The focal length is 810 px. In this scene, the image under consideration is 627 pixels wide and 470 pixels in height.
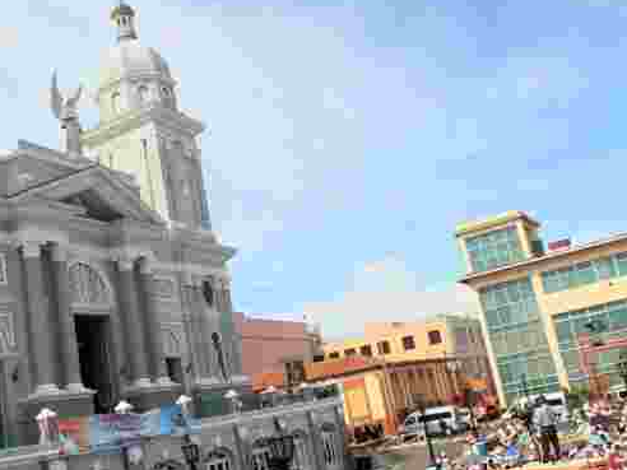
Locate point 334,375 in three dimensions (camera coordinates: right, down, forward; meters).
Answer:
(1.55, 11.21, 65.95)

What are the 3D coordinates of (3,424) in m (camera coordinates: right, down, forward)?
(-10.51, 6.42, 26.83)

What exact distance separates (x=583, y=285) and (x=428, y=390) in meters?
19.8

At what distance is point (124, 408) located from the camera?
2692 cm

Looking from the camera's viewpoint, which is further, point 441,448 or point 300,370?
point 300,370

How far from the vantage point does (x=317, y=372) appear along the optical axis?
226 feet

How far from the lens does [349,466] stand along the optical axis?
43368mm

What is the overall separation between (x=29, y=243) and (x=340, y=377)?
3975cm

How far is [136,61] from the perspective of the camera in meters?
42.4

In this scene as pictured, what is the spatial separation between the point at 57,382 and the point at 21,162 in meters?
8.61

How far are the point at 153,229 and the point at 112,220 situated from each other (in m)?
2.18

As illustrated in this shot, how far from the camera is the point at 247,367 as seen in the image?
2811 inches

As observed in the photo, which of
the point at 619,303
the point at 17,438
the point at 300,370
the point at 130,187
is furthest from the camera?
the point at 300,370

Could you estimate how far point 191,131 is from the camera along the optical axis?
44468 mm

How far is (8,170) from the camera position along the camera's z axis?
29822 millimetres

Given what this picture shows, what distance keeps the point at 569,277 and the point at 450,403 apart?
21.5 metres

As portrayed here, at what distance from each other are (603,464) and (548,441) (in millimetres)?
4856

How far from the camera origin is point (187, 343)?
38.0 m

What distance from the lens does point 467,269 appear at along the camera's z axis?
61.0 metres

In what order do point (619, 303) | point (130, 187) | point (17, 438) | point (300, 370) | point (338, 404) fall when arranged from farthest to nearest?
point (300, 370), point (619, 303), point (338, 404), point (130, 187), point (17, 438)

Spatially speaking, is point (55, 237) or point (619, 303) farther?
point (619, 303)

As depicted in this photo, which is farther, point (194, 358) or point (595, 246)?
point (595, 246)

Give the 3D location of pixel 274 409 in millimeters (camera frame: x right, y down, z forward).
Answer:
(-1835, 7887, 37027)
